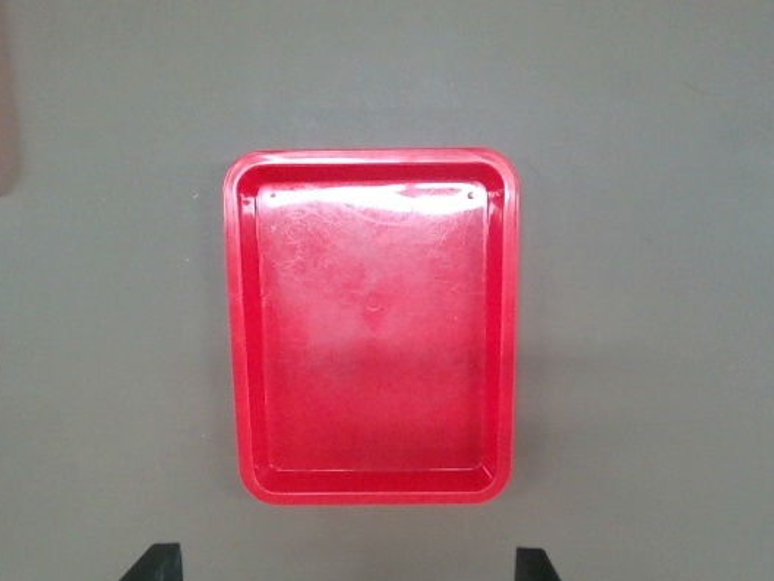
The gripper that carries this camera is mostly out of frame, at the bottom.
The plain red tray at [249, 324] lies roughly 39.7 centimetres from the fingertips.
